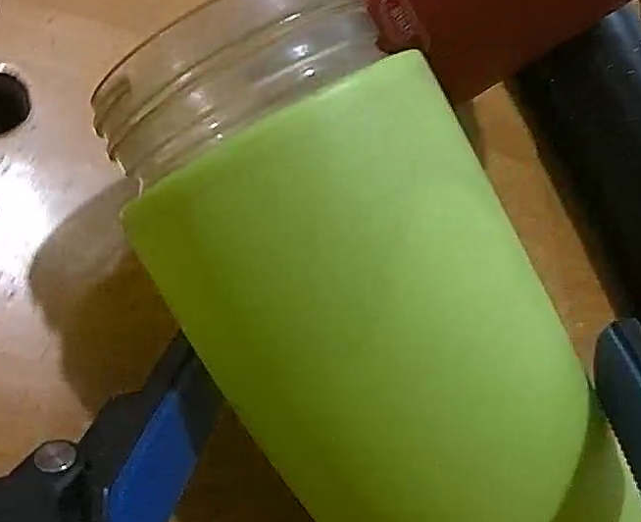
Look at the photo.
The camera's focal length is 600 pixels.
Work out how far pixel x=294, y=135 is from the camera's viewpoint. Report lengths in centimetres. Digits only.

8.4

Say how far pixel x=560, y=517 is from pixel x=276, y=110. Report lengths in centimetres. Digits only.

8.5

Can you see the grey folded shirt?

no

